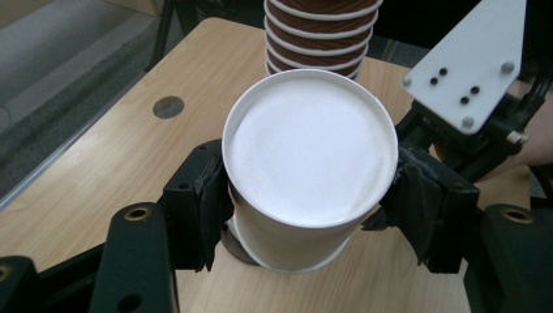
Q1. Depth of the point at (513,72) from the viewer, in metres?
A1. about 0.152m

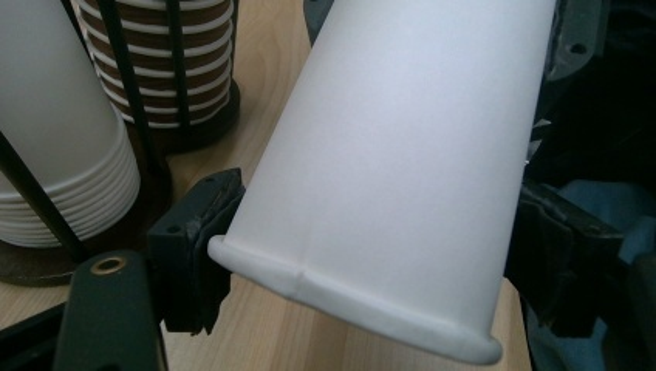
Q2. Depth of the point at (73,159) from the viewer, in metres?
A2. about 0.143m

